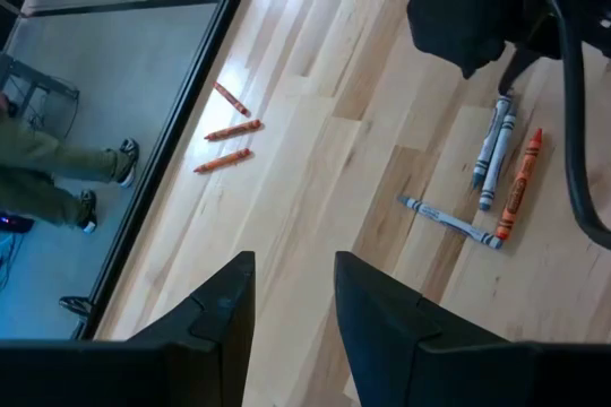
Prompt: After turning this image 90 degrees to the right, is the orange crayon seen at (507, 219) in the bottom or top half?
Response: bottom

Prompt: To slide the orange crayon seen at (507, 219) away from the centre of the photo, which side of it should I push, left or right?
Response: left

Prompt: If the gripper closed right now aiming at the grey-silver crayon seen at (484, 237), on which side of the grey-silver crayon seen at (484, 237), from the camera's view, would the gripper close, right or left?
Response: left

